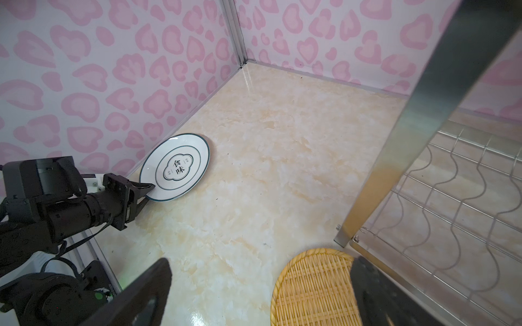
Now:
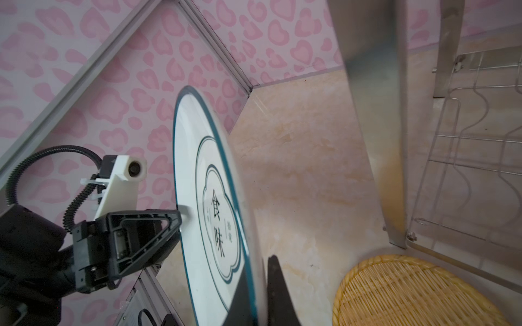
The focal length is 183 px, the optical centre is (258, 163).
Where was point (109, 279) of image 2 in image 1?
moved
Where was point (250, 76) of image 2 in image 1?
[248, 47]
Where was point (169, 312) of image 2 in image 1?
[96, 259]
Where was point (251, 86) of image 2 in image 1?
[246, 58]
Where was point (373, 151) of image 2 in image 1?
[383, 162]
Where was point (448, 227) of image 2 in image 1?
[378, 238]
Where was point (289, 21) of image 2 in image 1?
[309, 13]
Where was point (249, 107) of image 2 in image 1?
[240, 79]
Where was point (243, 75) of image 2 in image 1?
[242, 42]
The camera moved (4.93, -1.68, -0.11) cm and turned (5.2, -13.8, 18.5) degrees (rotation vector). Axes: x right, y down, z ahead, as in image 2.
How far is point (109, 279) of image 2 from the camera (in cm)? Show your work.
Same point in image 1: it moved, so can't triangulate
Estimated depth ~ 19.2 cm
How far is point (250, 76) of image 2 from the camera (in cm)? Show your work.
Same point in image 1: (248, 47)
Lens distortion: small, but non-square pixels can throw off triangulation
Estimated depth ~ 76.0 cm
